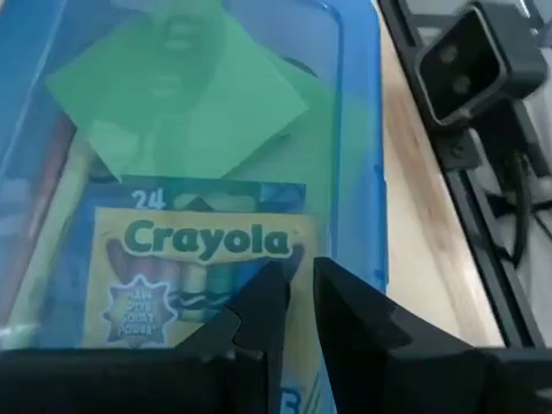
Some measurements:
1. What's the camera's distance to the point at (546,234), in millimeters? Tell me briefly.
In this image, the depth of the point at (546,234) is roughly 187 millimetres.
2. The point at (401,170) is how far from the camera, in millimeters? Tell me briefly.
Relative to the camera, the point at (401,170) sits at a depth of 180 millimetres.
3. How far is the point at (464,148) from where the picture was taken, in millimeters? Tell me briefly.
Along the camera's viewing axis, the point at (464,148) is 191 millimetres out.
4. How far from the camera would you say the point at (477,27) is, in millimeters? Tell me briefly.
Relative to the camera, the point at (477,27) sits at a depth of 171 millimetres.
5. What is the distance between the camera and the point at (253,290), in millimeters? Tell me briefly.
The point at (253,290) is at a depth of 82 millimetres.
